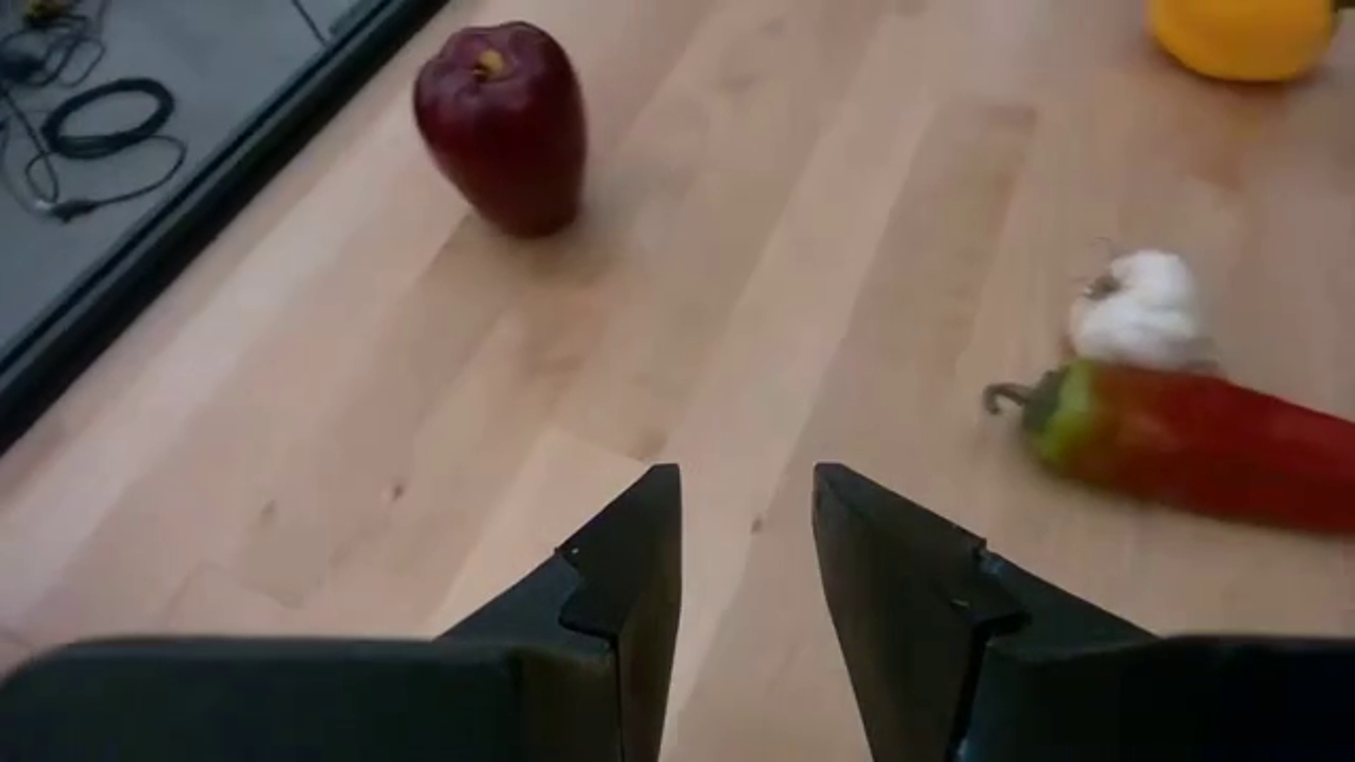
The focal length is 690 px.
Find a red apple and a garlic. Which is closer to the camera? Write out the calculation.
Red apple: at (502, 123), depth: about 26.2 cm
Garlic: at (1137, 307), depth: about 23.8 cm
Depths: 23.8 < 26.2
Answer: garlic
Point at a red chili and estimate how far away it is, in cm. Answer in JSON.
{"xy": [1197, 437], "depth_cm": 22.1}
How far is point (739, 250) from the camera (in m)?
0.311
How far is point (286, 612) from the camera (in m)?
0.246
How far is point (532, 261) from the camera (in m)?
0.317
